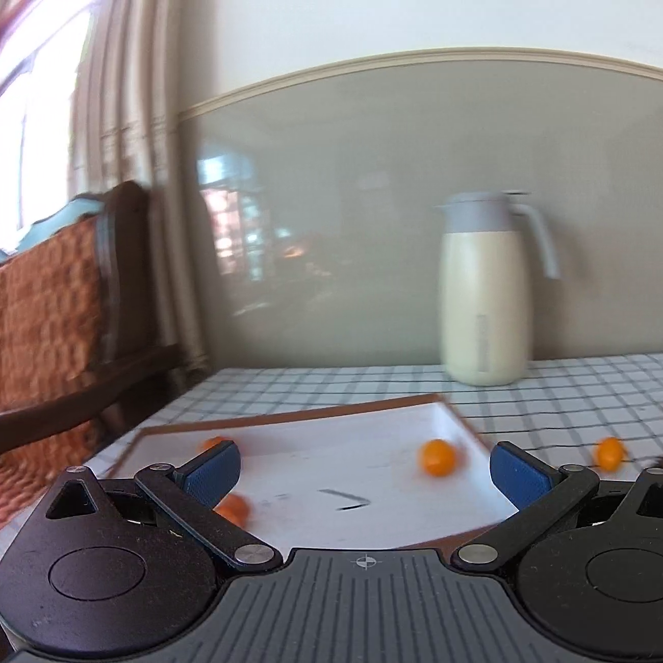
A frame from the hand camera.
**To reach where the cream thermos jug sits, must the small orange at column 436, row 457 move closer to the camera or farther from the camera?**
Farther.

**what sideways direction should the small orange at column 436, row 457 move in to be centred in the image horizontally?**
Left.

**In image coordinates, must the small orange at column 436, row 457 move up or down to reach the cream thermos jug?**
Up.

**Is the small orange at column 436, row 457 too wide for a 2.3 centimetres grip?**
Yes.

